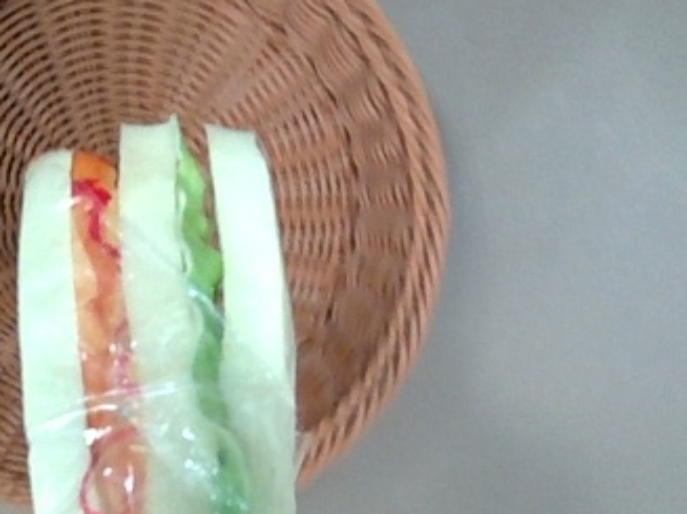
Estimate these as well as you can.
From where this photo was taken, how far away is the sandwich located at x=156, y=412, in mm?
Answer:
~131 millimeters
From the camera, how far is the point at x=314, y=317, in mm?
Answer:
~384 millimeters
